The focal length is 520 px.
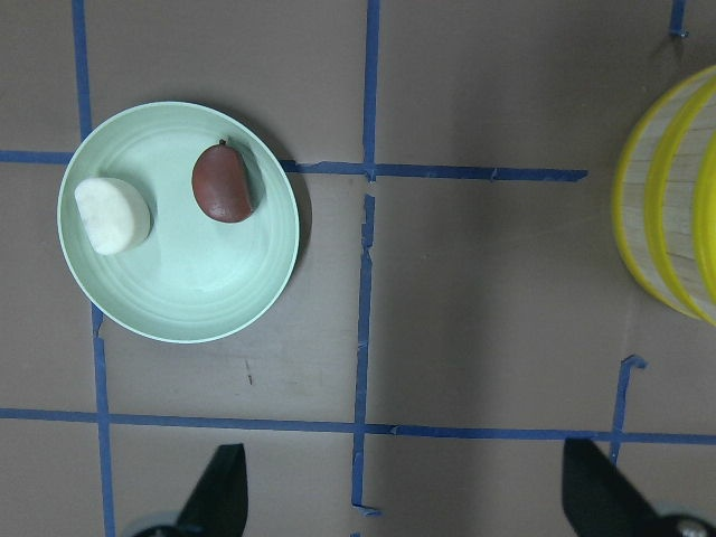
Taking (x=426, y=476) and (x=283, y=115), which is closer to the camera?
(x=283, y=115)

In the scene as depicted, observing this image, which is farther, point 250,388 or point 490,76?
point 250,388

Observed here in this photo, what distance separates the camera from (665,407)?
1.571 ft

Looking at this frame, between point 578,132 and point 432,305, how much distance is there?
0.191 metres

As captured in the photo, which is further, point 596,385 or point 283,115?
point 596,385

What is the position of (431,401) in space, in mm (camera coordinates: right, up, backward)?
(65, -121, -482)

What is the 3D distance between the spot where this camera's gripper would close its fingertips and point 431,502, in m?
0.384

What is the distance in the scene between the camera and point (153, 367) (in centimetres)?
47.9

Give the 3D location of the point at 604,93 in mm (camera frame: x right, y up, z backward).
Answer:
(200, 146, -426)

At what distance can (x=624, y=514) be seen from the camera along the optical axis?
0.113 metres

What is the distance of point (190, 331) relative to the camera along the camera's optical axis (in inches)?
17.83

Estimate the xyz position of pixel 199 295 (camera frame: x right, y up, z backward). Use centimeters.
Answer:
(-14.3, -2.3, -46.1)

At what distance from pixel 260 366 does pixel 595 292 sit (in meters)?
0.309

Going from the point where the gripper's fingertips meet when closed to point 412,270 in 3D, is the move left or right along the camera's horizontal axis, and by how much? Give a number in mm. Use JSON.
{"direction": "right", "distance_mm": 33}

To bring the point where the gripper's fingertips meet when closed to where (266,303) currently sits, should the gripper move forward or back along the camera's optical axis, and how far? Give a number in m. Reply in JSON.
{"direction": "forward", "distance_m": 0.278}

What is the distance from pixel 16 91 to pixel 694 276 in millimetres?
545

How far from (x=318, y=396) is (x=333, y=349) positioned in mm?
48

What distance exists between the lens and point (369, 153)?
1.442 feet

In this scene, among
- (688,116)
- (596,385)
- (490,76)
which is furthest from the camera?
(596,385)

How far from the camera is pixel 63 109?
0.436 meters

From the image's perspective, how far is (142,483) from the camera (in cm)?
50.2

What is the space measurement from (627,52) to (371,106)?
21.1 centimetres

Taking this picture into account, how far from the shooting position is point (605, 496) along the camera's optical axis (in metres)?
0.121

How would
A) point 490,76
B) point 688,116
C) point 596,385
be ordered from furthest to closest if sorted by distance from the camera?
point 596,385 > point 490,76 > point 688,116

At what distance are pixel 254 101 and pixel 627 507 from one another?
402mm

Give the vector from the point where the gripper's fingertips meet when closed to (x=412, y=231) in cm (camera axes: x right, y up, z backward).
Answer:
(3.2, 9.2, -29.2)

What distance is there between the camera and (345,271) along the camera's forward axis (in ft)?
1.508
